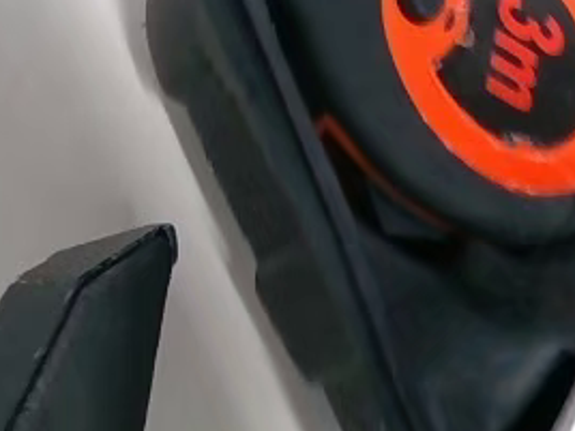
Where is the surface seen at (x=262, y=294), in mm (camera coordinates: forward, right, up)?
(120, -3, -11)

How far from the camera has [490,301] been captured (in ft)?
0.377

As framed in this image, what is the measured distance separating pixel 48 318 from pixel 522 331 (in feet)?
0.214

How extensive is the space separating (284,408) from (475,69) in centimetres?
5.6

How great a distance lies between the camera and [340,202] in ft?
0.348

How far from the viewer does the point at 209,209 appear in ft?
0.415

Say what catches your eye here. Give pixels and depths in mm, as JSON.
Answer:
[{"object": "tape measure", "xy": [511, 61], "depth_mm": 124}]

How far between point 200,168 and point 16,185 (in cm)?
2.5

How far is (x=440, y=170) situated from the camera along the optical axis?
0.114 m

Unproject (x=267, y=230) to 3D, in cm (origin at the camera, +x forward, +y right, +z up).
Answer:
(11.3, -0.2, -0.2)

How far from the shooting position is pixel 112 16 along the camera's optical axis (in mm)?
130

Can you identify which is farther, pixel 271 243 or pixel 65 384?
pixel 271 243

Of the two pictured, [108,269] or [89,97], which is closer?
[108,269]

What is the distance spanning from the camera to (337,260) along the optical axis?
0.104m

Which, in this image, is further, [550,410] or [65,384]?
[550,410]

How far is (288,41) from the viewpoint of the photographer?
11.4 centimetres

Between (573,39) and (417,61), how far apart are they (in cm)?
3.0

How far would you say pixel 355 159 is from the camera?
0.113m
